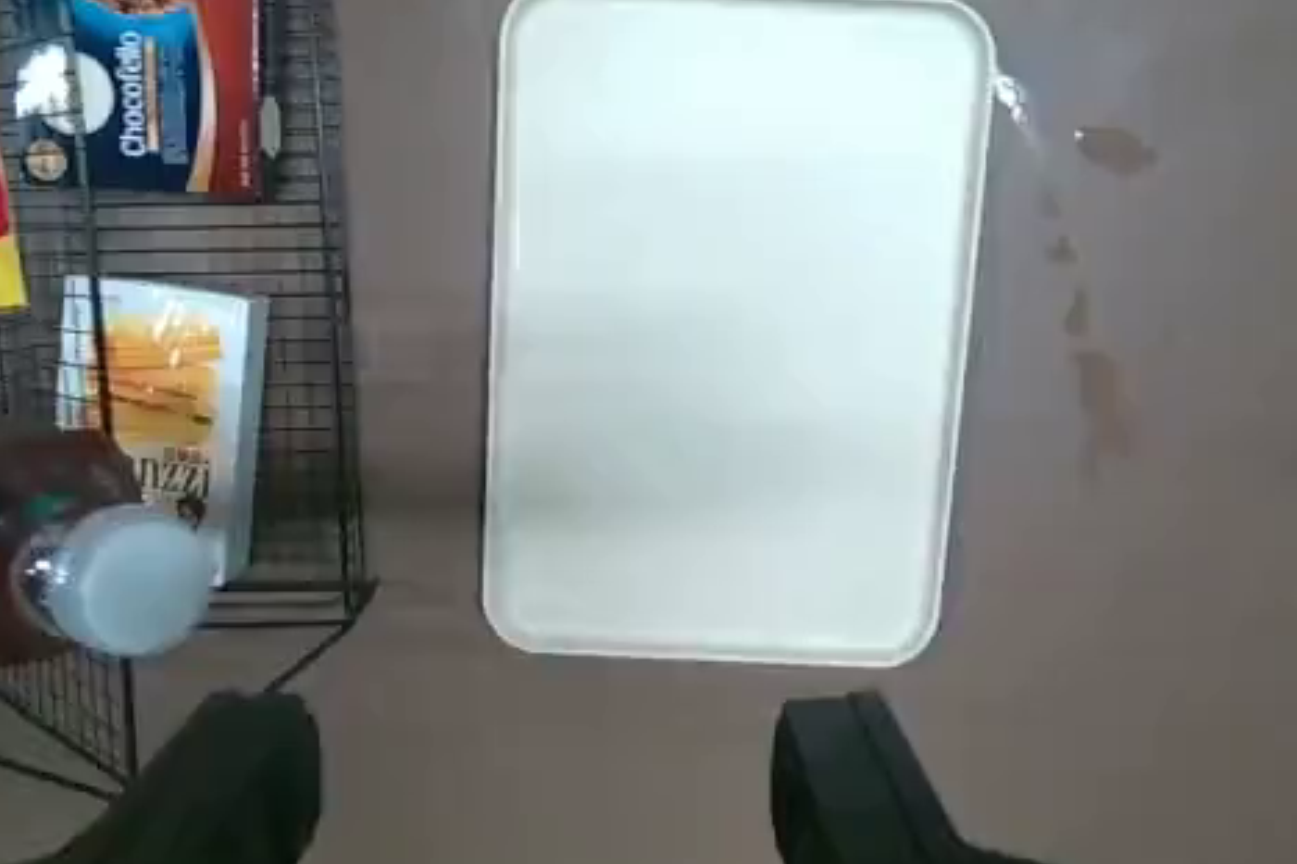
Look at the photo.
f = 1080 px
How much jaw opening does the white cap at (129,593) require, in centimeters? 4.0 cm
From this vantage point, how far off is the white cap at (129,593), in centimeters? 27.4 cm
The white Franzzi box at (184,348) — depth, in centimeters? 55.8 cm
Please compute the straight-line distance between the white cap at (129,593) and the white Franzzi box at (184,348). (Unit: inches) 12.2 in
